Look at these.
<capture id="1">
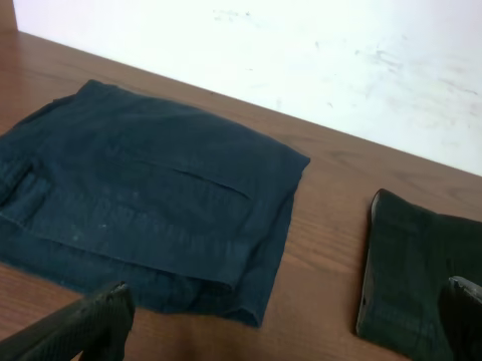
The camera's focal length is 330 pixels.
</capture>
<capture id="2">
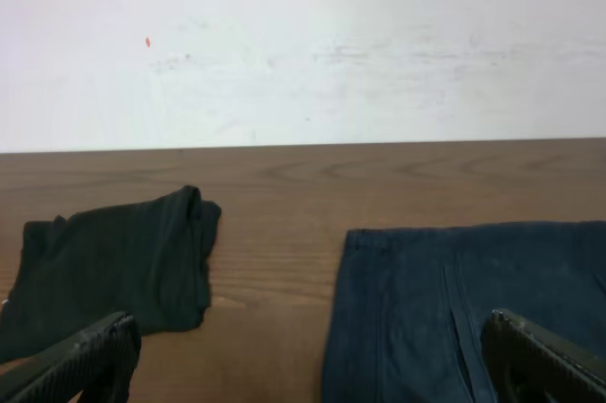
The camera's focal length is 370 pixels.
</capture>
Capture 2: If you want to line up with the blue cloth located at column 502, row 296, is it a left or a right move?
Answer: With respect to the fingers, the blue cloth located at column 502, row 296 is located on the right.
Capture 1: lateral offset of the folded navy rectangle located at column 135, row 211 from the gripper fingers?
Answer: Compared with the fingertips, the folded navy rectangle located at column 135, row 211 sits off to the side by 12.1cm left.
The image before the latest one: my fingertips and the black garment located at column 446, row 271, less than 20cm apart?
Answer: No.
